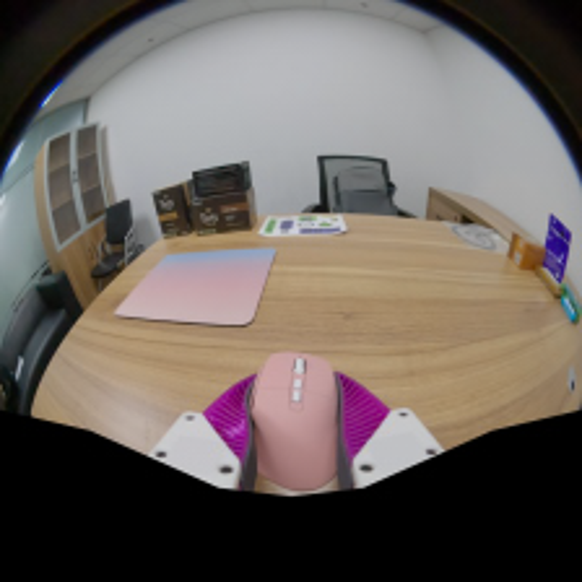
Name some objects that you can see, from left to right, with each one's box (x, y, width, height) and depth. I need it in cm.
black office chair: [91, 200, 52, 91]; 151.7 cm
pink mouse pad: [114, 249, 161, 76]; 33.9 cm
brown cardboard box: [153, 184, 39, 55]; 51.7 cm
brown cardboard box: [190, 187, 67, 49]; 50.9 cm
black box: [192, 161, 60, 36]; 47.4 cm
black office chair: [304, 156, 109, 62]; 106.5 cm
wooden cabinet: [426, 187, 109, 55]; 100.3 cm

